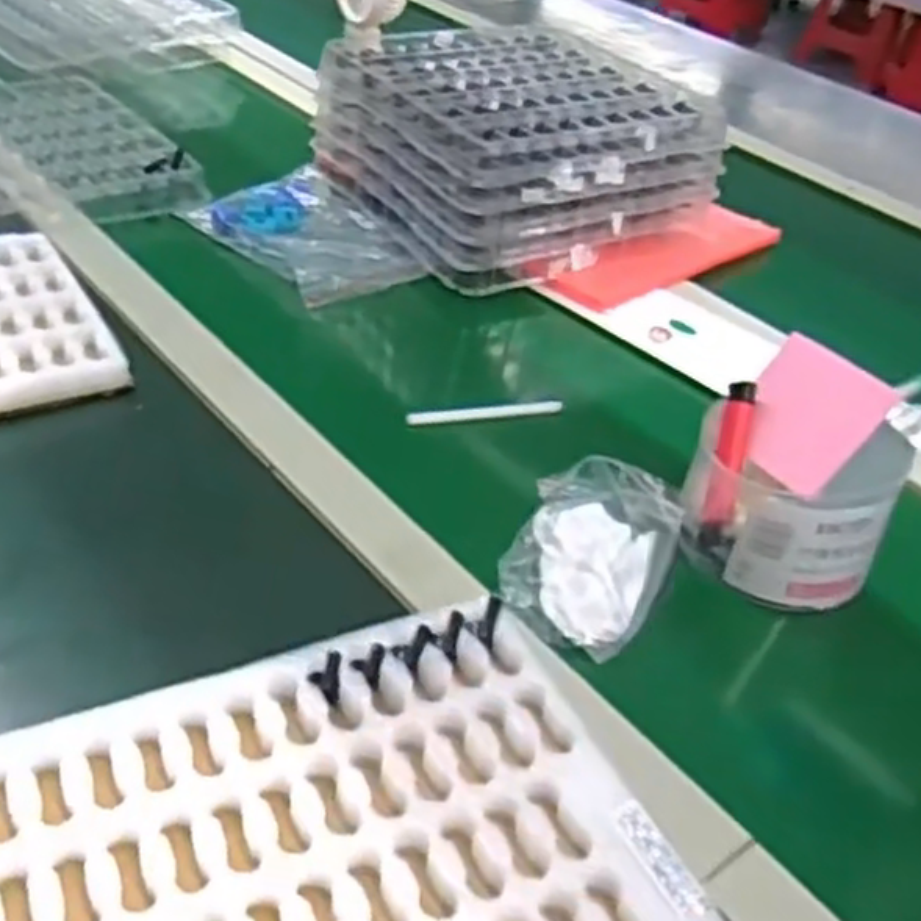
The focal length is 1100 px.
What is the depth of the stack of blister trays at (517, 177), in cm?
96.2
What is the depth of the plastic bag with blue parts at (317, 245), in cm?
90.4
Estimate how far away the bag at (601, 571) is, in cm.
59.4
